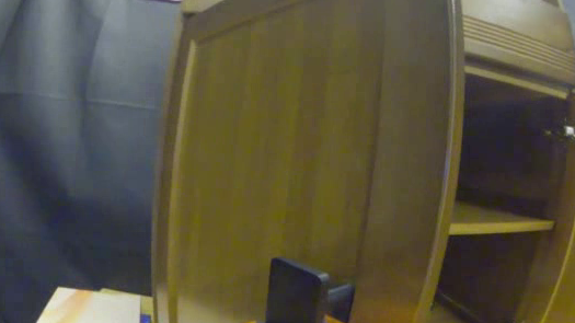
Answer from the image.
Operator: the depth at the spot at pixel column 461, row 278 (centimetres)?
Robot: 72.9 cm
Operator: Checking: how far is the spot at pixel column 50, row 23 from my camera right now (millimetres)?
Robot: 784 mm
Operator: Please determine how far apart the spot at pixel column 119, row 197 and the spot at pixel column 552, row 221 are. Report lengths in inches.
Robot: 39.4 in
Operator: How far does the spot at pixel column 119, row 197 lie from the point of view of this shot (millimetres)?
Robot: 878 mm
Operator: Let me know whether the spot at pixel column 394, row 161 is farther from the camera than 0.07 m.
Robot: yes
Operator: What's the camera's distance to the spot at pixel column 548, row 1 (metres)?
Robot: 0.467 m
